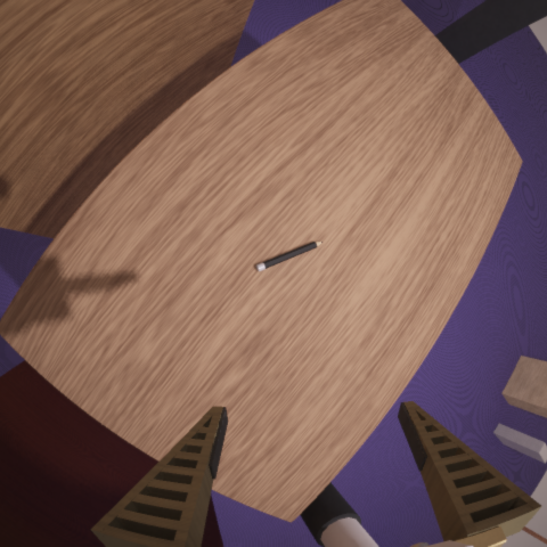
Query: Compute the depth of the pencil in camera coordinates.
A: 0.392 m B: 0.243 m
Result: A
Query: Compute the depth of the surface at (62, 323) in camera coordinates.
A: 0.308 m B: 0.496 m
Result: A
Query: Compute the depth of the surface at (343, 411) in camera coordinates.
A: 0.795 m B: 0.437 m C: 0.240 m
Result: B
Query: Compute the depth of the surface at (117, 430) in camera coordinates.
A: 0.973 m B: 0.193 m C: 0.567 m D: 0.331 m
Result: D
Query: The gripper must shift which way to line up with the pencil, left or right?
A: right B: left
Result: B
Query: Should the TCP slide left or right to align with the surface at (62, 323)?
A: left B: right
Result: A
